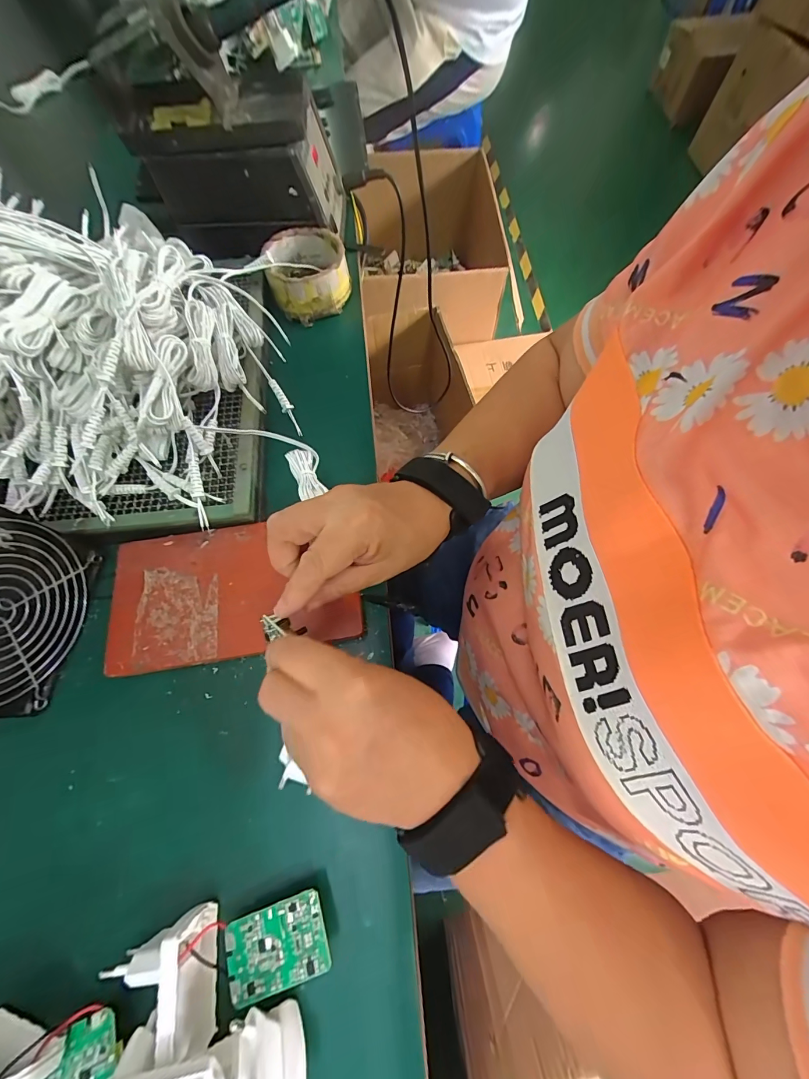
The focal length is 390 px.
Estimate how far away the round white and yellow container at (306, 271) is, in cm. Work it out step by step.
Endpoints: (305, 228), (305, 326)
Actual size ≈ 9.9 cm
Apparent size = 326 − 228 = 98 px
Depth = focal length × actual size ÷ apparent size = 390 × 9.9 ÷ 98 = 39.4 cm
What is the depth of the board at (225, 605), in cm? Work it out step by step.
Endpoints: (106, 642), (361, 602)
Actual size ≈ 19.3 cm
Apparent size = √((361 − 106)² + (642 − 602)²) = 258 px
Depth = focal length × actual size ÷ apparent size = 390 × 19.3 ÷ 258 = 29.2 cm
